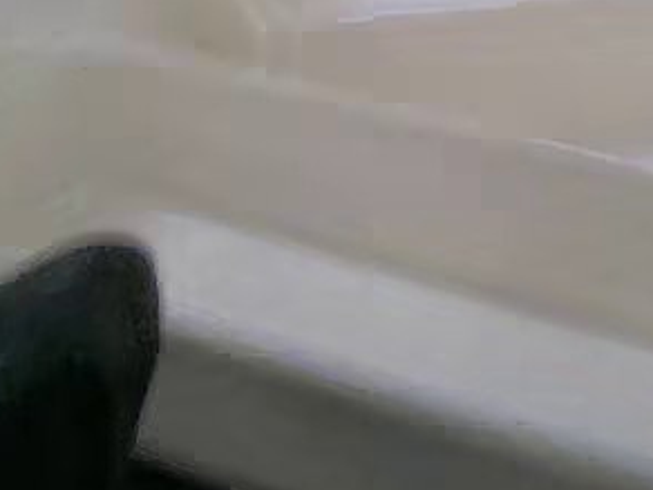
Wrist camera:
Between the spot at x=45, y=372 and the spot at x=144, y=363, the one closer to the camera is the spot at x=45, y=372.
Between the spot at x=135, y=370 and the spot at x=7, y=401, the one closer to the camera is the spot at x=7, y=401.
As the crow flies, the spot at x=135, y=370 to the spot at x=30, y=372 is 2 cm.
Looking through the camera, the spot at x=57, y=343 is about 8 cm away.
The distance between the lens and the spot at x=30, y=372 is 7 cm.
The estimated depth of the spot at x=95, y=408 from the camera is 8 cm.
